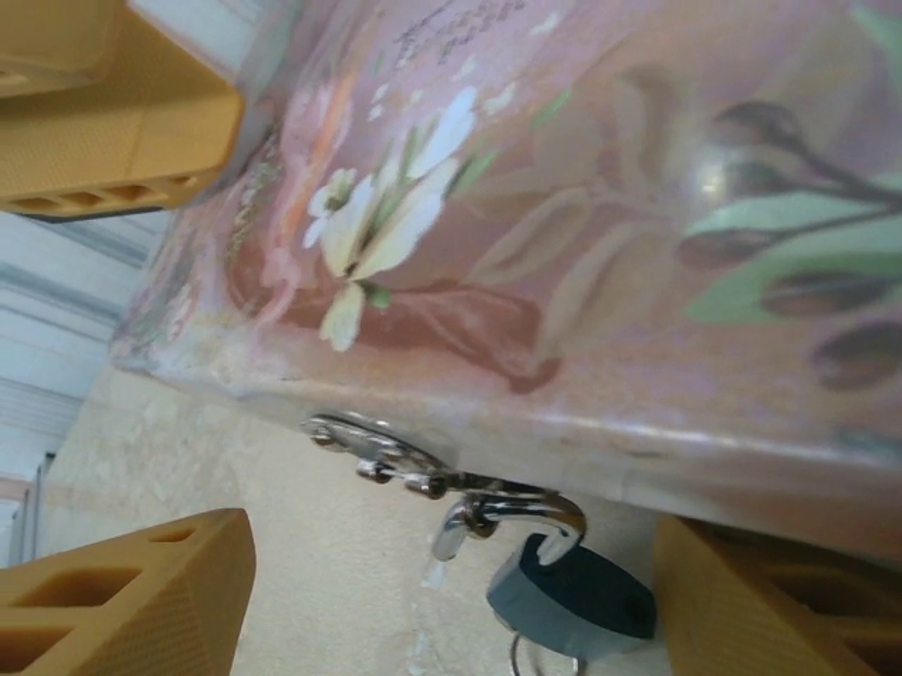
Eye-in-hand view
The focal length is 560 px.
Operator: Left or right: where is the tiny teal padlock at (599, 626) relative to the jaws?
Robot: The answer is right.
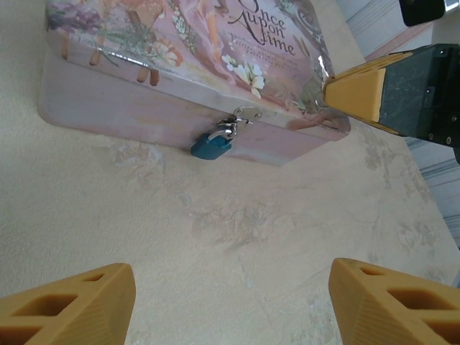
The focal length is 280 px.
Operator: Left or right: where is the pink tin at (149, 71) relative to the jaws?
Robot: The answer is left.
